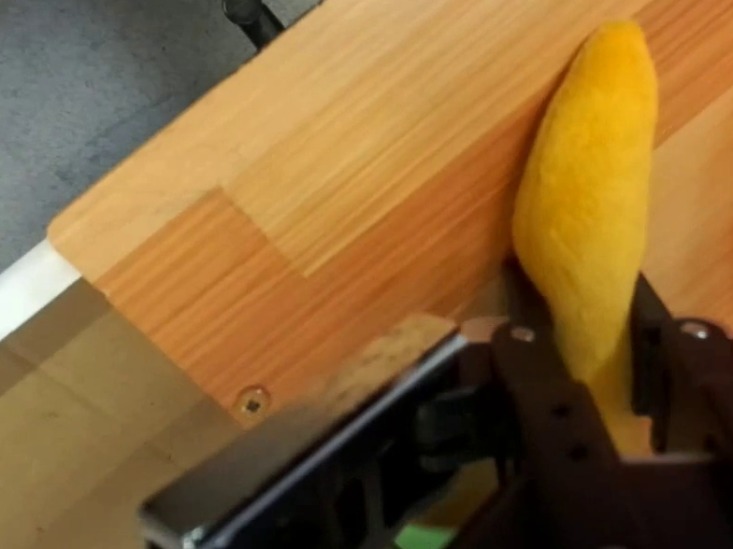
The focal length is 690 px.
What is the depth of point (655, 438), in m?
0.125
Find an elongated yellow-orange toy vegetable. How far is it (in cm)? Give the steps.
Position in the image: (579, 227)
Opposite edges: (512, 233), (645, 238)
Apparent size = sqrt((645 - 512)**2 + (238 - 233)**2) = 133 px
True size ~ 3.1 cm
Distance from the camera = focal length * true size / apparent size = 690 * 3.1 / 133 = 16.1 cm
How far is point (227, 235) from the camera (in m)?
0.167
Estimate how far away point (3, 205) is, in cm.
71.7
